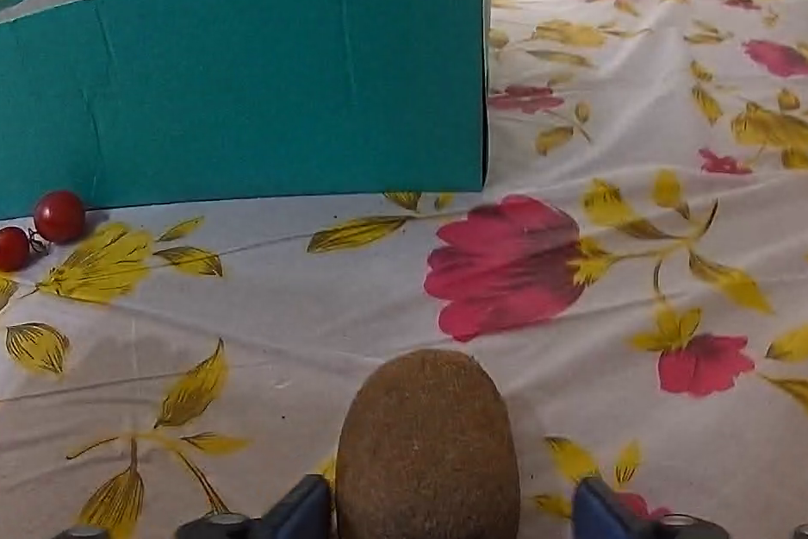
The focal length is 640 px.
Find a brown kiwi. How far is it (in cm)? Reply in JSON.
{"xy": [428, 485], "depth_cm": 14.0}
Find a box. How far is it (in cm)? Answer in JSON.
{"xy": [299, 49], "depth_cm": 23.4}
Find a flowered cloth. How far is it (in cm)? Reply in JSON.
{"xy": [767, 275], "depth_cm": 24.0}
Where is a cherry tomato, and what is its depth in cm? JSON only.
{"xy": [59, 216], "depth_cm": 26.2}
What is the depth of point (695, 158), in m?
0.303
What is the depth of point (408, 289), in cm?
23.9
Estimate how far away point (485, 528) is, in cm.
13.8
